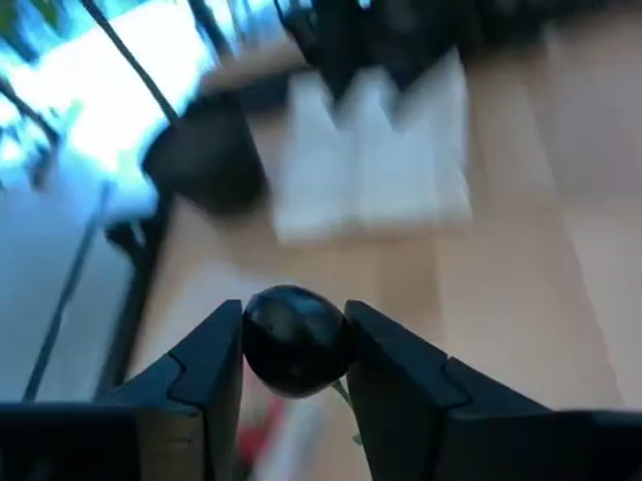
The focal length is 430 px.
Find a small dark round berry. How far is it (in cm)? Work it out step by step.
Location: (293, 342)
Edge pixels: (296, 286), (296, 397)
Span in the image = 397 − 286 = 111 px
True span ≈ 2.5 cm
Distance from the camera = focal length × true span ÷ span in the image = 430 × 2.5 ÷ 111 = 9.7 cm
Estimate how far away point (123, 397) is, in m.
0.061
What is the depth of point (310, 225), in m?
0.383
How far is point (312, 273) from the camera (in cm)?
38.8
